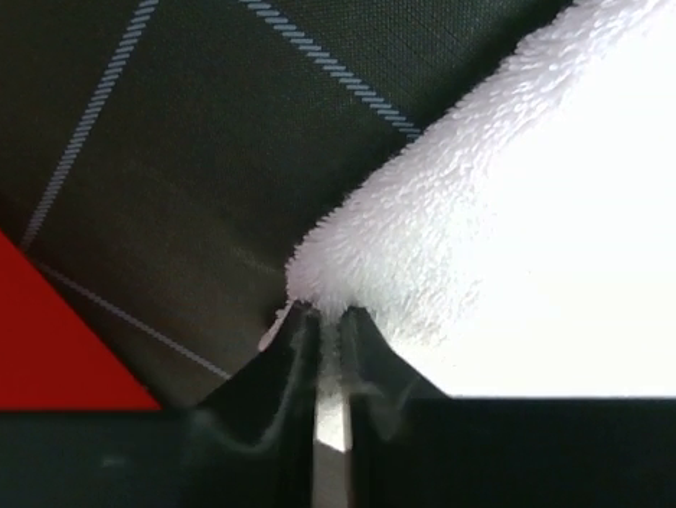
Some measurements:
Measured from the camera, the spot at x=653, y=253 is thirteen centimetres away.
The distance from the camera to the spot at x=140, y=143 is thirteen centimetres.
For the spot at x=516, y=325 versus the spot at x=376, y=166, the deeper object is the spot at x=516, y=325.
The actual distance between the spot at x=516, y=325 and the spot at x=376, y=166 is close to six centimetres.
The distance of the spot at x=652, y=179 from the spot at x=314, y=329 is about eight centimetres.
The picture puts the spot at x=652, y=179 at a depth of twelve centimetres.
